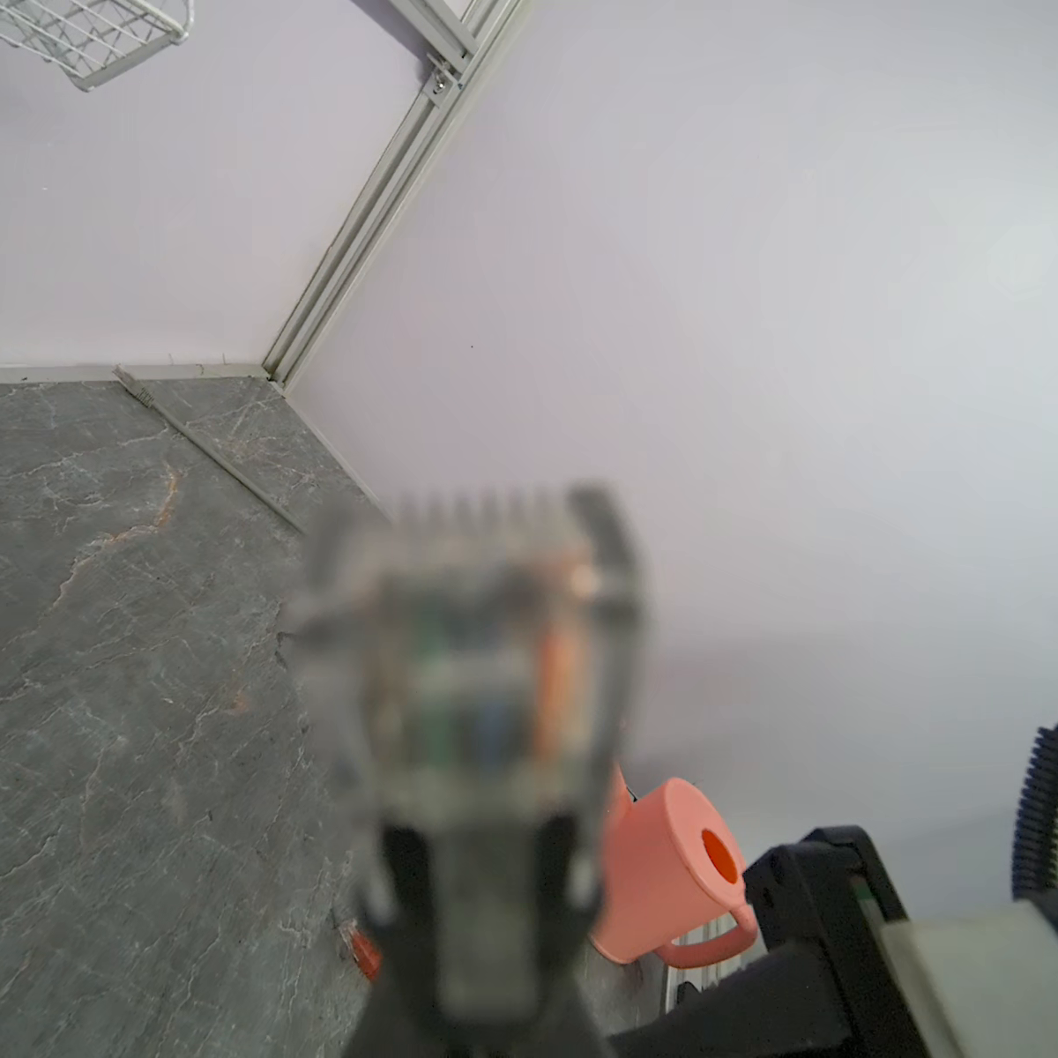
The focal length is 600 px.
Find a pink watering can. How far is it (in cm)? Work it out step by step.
Position in the image: (670, 850)
Edges: (670, 965), (693, 786)
Size in pixels = √((693 − 670)² + (965 − 786)²) = 180 px
Actual size ≈ 14.7 cm
Depth = focal length × actual size / size in pixels = 600 × 14.7 / 180 = 49.0 cm
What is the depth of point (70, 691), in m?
0.354
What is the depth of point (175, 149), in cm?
48.1
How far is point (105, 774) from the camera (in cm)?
33.9
